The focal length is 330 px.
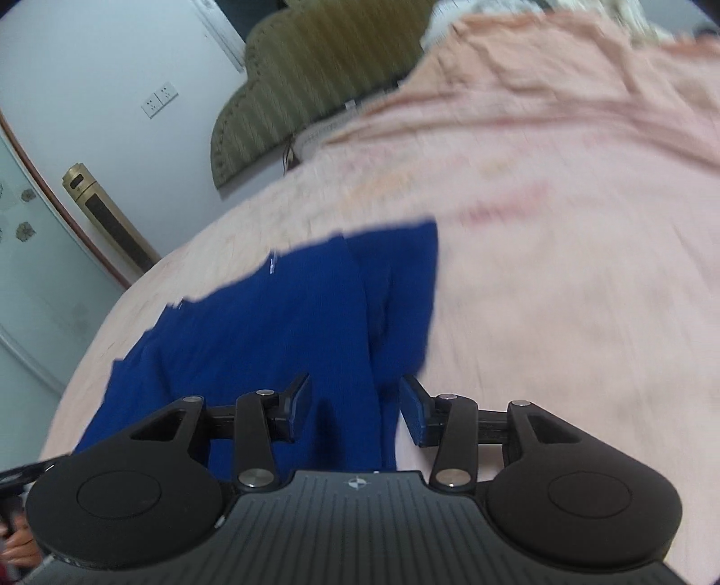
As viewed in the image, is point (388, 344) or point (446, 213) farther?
point (446, 213)

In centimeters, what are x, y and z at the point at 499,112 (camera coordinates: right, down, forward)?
(17.1, -22.6, 32.9)

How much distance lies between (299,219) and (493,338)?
33.5 cm

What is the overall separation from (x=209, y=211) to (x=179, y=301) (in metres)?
1.141

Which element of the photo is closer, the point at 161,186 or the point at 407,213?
the point at 407,213

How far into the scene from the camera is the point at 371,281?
247 mm

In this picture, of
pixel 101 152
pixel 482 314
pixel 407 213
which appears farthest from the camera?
pixel 101 152

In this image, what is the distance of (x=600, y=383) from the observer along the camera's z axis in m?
0.122

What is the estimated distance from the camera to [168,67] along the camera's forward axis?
104.5 cm

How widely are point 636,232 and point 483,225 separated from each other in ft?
0.387

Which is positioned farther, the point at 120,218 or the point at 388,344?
the point at 120,218

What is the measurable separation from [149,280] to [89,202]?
0.754 m

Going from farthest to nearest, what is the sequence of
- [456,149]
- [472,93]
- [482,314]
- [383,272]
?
[472,93], [456,149], [383,272], [482,314]

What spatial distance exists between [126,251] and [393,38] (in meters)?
1.521

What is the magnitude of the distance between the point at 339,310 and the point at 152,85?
5.146ft

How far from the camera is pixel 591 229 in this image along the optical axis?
0.178 m

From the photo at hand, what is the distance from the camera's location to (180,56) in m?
1.034

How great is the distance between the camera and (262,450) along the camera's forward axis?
0.218ft

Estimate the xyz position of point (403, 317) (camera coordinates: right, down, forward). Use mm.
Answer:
(30, 10, 211)

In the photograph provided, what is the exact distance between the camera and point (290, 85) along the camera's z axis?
1.211 metres

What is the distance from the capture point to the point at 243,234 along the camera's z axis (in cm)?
53.6

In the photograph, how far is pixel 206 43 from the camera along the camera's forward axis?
104.2cm

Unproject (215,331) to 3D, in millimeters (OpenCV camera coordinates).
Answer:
(-148, 32, 331)
